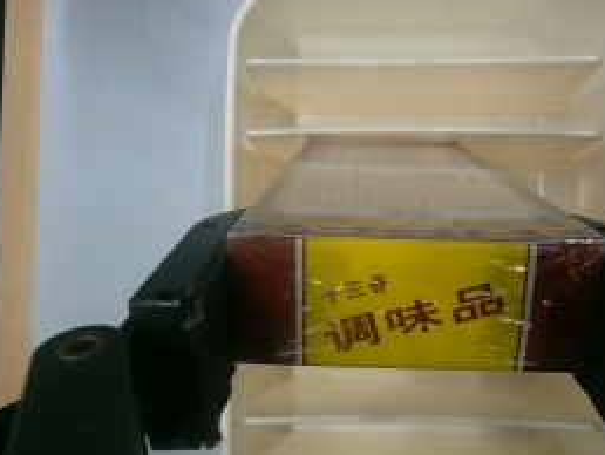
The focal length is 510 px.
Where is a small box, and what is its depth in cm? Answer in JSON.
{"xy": [409, 266], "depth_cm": 6.9}
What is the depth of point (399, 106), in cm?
22.3
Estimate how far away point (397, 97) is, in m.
0.210
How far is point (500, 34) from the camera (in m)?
0.219
